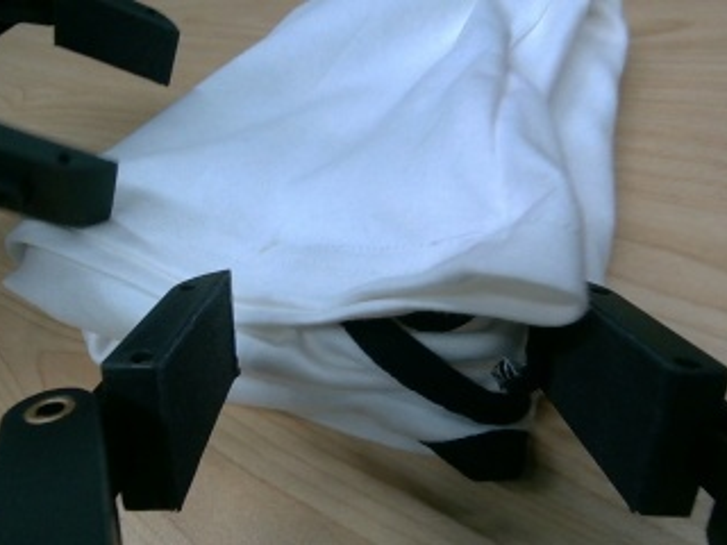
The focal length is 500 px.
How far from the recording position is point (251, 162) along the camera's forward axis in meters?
0.150

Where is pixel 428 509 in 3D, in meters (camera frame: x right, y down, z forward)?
(0.014, 0.052, 0.109)

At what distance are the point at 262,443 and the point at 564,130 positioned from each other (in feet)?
0.382

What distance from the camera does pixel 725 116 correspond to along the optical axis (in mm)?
156

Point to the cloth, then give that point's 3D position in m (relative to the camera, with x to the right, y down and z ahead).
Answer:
(371, 146), at (0.002, -0.035, 0.137)

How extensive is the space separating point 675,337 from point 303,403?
0.271 feet

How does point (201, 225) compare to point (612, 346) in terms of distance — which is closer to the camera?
point (612, 346)

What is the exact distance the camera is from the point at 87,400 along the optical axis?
0.062m

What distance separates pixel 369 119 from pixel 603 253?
8.1 cm

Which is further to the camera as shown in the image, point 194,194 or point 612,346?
point 194,194

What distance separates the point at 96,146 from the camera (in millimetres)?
260

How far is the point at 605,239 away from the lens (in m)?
0.122

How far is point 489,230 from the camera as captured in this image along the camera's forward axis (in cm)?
8.9

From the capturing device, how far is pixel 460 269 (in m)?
0.080

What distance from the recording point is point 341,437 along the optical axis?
0.124m

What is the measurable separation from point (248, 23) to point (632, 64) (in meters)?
0.227

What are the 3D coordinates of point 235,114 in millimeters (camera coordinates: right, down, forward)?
(-45, -55, 170)
